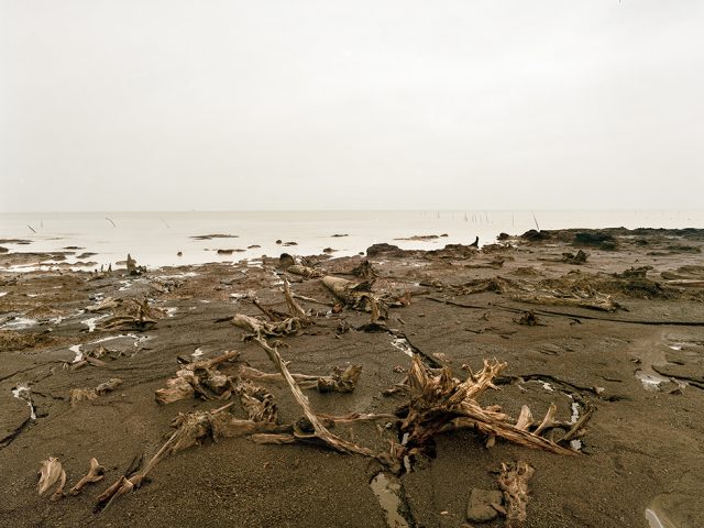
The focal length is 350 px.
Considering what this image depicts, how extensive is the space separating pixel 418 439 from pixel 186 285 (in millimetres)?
12640

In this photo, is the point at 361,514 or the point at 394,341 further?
the point at 394,341

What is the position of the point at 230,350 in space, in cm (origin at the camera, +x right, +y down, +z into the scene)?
(-244, 173, 700)

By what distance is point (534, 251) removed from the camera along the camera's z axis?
2378cm

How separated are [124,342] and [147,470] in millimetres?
5030

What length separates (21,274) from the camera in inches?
665

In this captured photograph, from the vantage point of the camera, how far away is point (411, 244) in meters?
32.5

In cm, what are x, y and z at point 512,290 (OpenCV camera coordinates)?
(522, 88, 1138)

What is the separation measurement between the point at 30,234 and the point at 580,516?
65.4 metres

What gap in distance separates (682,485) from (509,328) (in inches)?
190

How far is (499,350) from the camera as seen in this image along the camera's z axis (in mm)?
6754

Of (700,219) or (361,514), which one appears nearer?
(361,514)

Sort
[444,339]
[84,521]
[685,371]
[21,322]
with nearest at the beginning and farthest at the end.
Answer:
[84,521]
[685,371]
[444,339]
[21,322]

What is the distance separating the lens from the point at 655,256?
20.2 metres

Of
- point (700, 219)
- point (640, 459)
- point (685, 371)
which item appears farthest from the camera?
point (700, 219)

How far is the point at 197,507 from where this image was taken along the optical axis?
10.5ft

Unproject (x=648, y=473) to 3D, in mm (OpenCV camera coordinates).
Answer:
(2918, 2063, 3432)

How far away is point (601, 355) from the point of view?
247 inches

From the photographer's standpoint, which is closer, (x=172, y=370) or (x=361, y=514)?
(x=361, y=514)

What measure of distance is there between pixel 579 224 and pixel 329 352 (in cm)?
6902

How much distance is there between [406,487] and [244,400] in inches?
95.1

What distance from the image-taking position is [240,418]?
4.59m

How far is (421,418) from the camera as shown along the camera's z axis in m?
3.97
